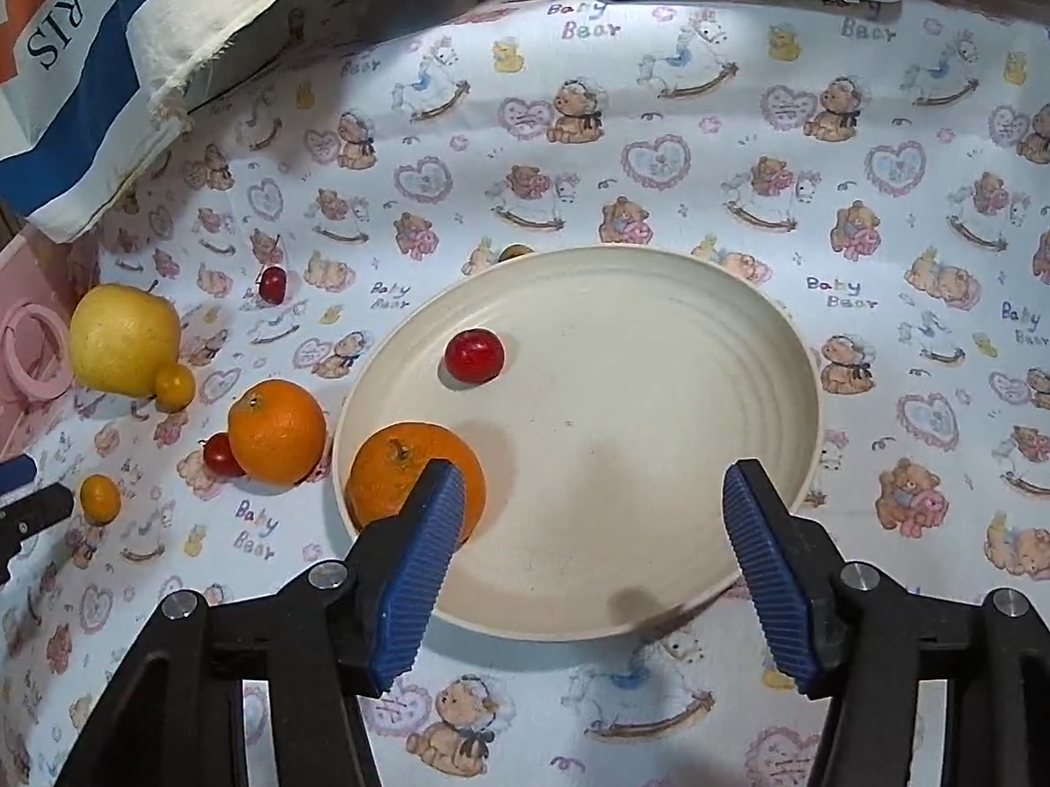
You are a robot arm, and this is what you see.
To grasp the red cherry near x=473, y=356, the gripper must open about 1.1 in.
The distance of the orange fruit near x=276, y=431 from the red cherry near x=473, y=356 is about 3.8 in.
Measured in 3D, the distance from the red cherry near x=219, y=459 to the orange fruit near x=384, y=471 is 5.0 in.
